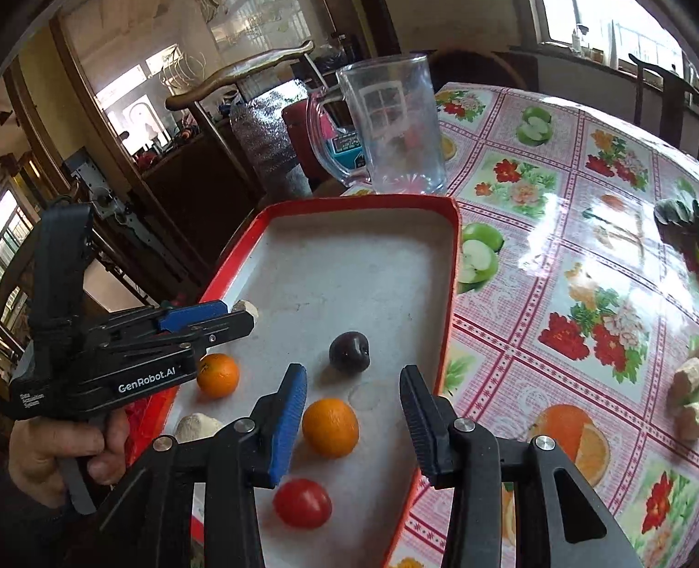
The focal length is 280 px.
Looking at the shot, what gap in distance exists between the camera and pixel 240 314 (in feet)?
0.614

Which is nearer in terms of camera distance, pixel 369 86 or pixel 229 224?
pixel 369 86

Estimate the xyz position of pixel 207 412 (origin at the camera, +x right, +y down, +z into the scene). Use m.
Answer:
(-0.113, 0.101, 0.187)

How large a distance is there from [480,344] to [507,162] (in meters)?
0.233

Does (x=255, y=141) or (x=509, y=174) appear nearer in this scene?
(x=509, y=174)

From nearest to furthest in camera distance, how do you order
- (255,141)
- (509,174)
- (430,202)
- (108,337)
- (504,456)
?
1. (504,456)
2. (108,337)
3. (430,202)
4. (509,174)
5. (255,141)

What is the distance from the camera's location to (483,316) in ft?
0.590

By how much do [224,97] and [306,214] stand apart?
1.145 metres

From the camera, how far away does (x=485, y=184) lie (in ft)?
0.883

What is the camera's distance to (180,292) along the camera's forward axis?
682 mm

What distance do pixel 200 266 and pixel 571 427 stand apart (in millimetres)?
1285

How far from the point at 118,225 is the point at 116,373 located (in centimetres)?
108.5

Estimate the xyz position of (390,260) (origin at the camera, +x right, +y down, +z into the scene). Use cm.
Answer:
(3.4, -1.9, 23.3)

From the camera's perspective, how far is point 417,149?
0.228 meters

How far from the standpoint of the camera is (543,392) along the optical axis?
133mm

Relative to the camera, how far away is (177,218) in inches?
37.75

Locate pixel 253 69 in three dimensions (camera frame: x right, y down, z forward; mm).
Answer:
(-235, -533, 519)

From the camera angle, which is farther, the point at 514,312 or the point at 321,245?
the point at 321,245

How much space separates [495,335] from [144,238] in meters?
1.191

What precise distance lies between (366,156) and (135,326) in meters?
0.249

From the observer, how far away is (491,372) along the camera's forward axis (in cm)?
15.4

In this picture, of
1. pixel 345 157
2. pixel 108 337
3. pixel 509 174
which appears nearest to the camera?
pixel 108 337

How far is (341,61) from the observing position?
42.09 inches
